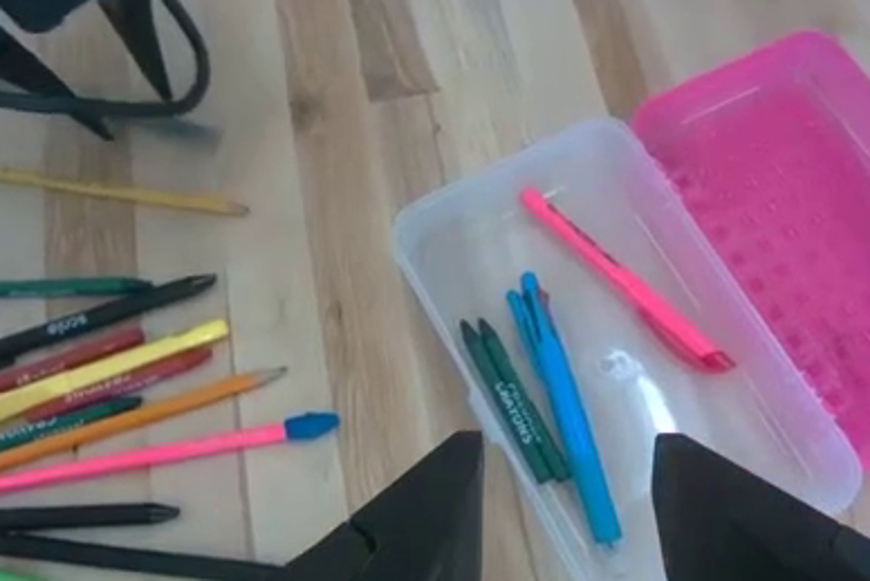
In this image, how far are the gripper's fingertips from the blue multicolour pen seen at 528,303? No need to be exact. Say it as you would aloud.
Two hundred fifty-four millimetres.
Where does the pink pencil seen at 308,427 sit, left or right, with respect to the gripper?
Left.
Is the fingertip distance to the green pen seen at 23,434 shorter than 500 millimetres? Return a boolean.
True
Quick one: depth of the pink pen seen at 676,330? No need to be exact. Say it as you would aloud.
Three hundred fifty-five millimetres.
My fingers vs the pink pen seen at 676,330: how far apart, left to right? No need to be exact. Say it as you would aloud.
Right seventy-three millimetres.
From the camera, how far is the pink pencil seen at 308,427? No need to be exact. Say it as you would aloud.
Three hundred forty millimetres.
